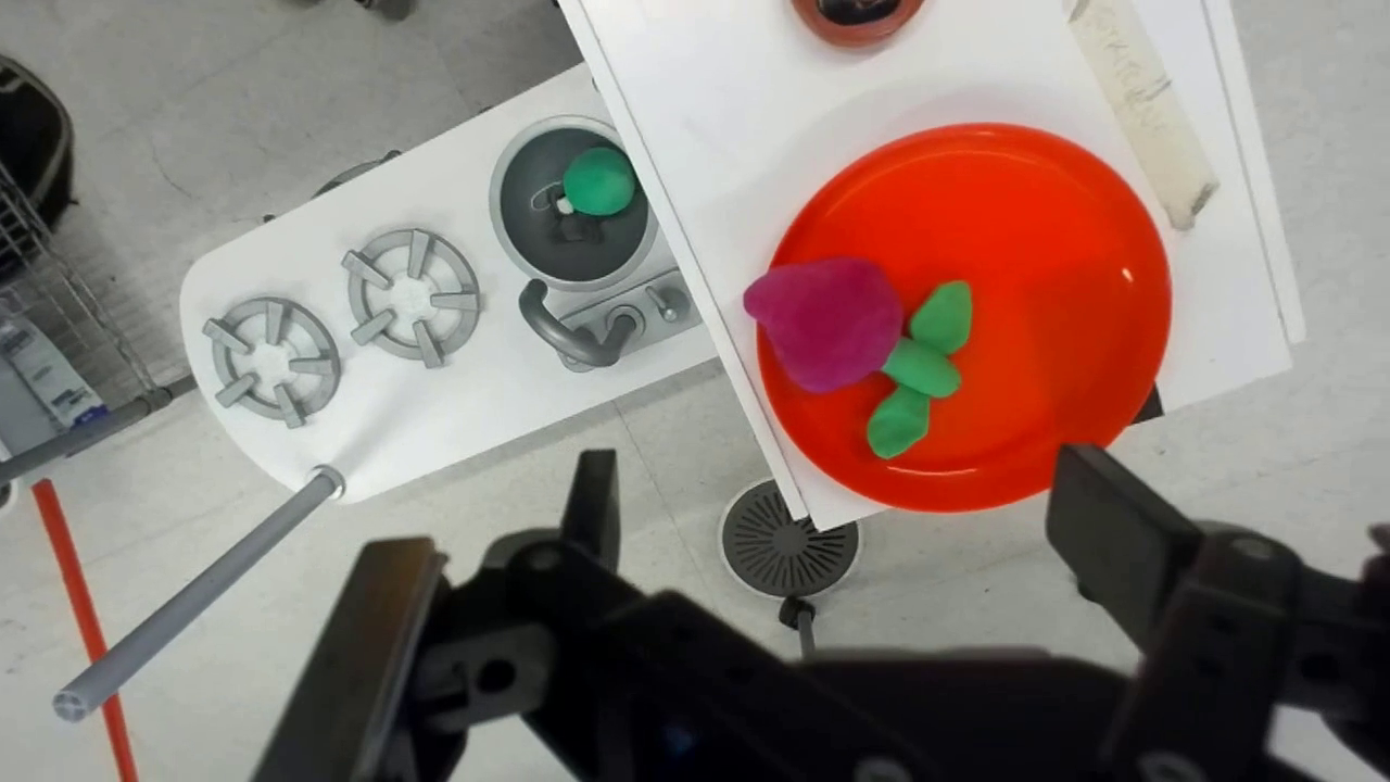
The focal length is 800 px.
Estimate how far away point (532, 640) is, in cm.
11.1
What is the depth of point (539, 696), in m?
0.116
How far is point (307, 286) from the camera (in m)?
0.804
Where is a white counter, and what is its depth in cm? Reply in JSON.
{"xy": [498, 380], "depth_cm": 82.6}
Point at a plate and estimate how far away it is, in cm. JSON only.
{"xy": [1043, 228], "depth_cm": 36.4}
